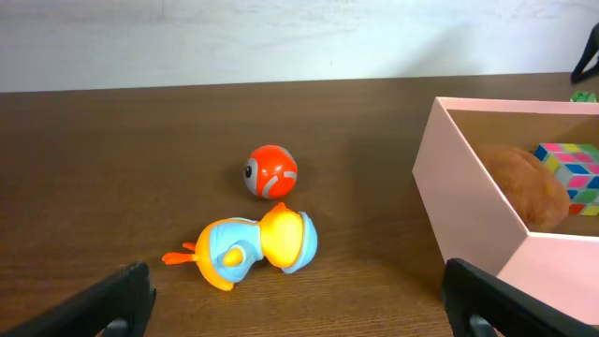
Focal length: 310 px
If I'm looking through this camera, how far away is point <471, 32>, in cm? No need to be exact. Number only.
59
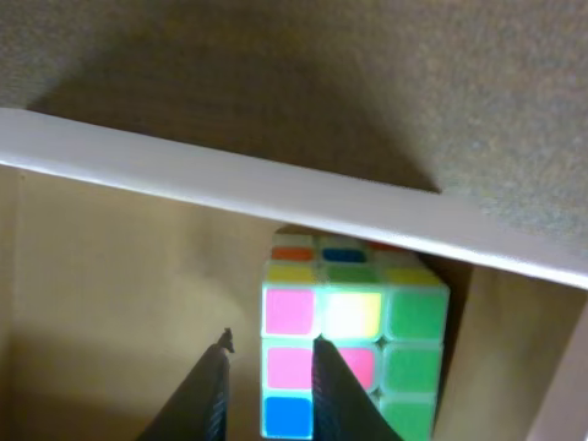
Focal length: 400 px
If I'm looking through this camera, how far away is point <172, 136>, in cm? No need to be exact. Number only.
17
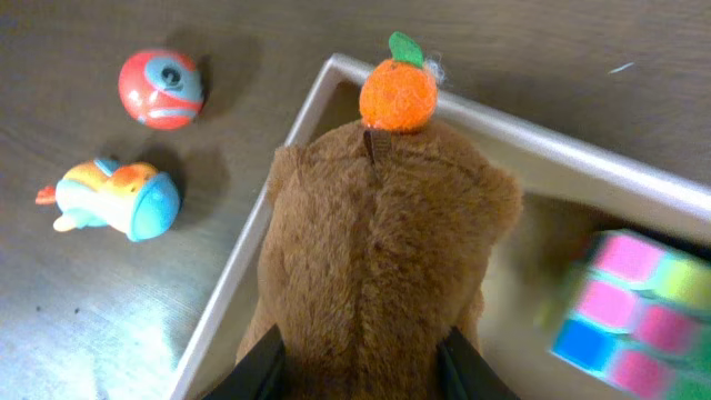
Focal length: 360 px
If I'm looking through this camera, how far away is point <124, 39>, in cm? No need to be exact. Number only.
36
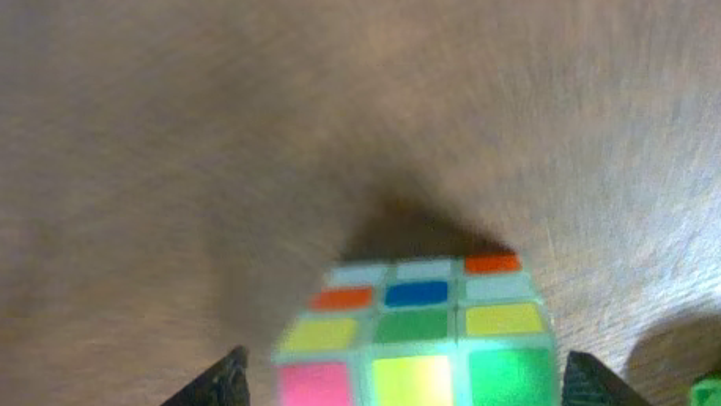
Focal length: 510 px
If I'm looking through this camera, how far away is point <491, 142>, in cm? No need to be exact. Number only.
14
